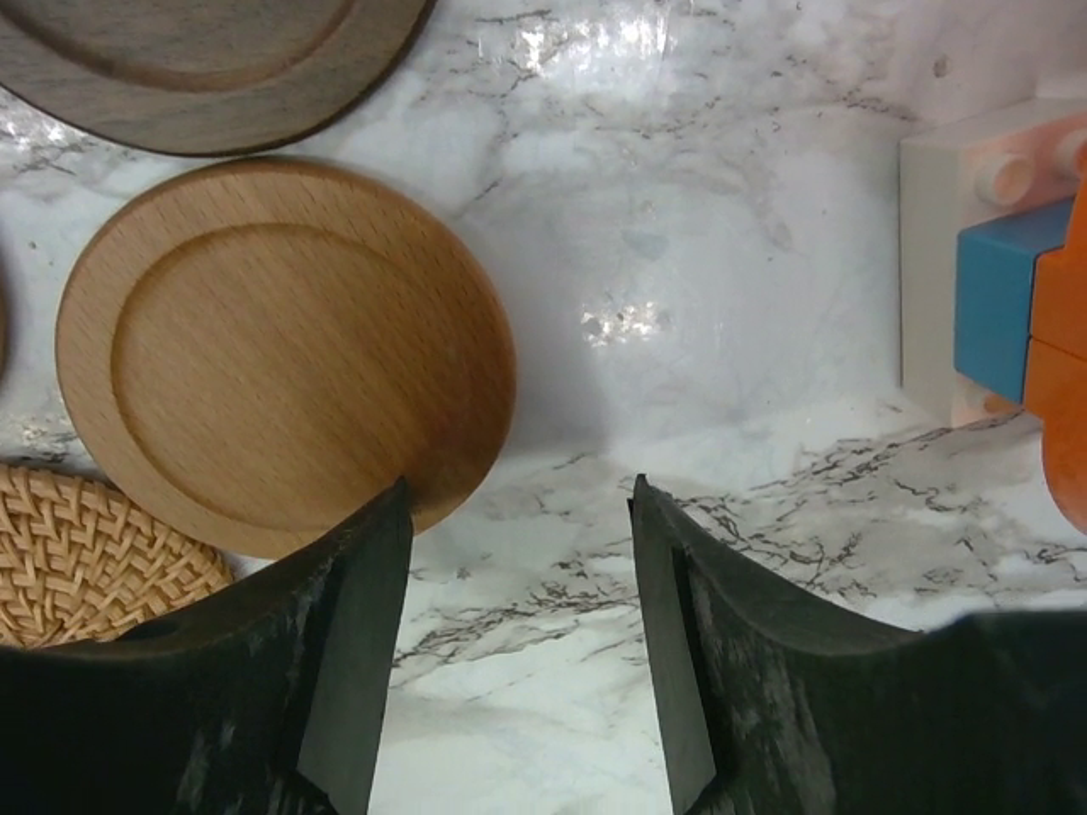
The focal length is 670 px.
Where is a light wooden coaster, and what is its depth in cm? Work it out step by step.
Pixel: (281, 348)
Edge pixels: (62, 397), (503, 314)
Size in pixels = sqrt((503 - 62)^2 + (397 - 314)^2) = 449 px
True size ≈ 8.9 cm
Depth = focal length * true size / size in pixels = 670 * 8.9 / 449 = 13.3 cm
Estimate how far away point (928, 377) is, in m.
0.157
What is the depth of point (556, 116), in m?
0.127
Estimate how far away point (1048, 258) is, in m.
0.112
